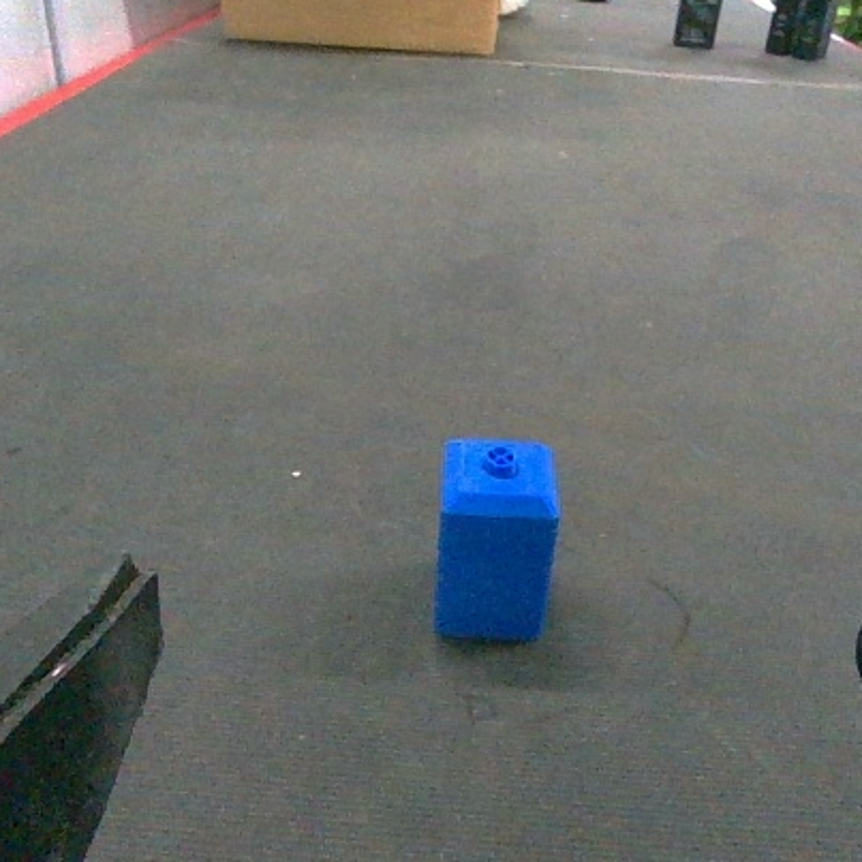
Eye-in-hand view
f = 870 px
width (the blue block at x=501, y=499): 4.3 centimetres
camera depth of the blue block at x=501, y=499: 32.2 centimetres
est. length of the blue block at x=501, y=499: 8.1 centimetres
